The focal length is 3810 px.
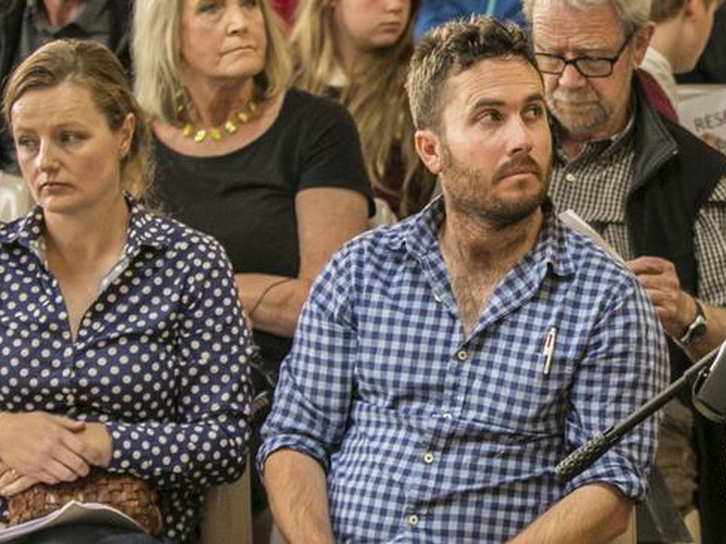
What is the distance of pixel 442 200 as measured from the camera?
6.63m

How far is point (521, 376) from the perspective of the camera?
243 inches

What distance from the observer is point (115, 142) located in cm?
705

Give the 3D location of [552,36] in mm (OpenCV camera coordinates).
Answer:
(384, -478, 7747)

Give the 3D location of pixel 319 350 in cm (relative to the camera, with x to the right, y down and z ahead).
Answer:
(-7, 13, 650)

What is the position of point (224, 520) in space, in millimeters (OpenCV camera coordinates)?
(-252, 452, 6927)

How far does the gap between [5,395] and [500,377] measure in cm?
104

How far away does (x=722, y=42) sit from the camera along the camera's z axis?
10496mm

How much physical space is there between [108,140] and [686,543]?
129 cm

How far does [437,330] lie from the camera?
6.34 metres

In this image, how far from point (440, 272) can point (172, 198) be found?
77.6 inches

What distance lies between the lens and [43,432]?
21.5 feet

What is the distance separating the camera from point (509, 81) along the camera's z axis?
633cm

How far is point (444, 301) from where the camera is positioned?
6.34 m

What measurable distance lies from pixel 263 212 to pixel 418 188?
95cm

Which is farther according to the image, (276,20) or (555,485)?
(276,20)

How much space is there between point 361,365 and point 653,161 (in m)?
1.39

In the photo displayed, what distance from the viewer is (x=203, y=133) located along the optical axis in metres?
8.42

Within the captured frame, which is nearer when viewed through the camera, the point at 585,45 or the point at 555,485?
the point at 555,485

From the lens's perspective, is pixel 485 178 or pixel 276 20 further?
pixel 276 20

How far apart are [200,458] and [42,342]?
38 centimetres
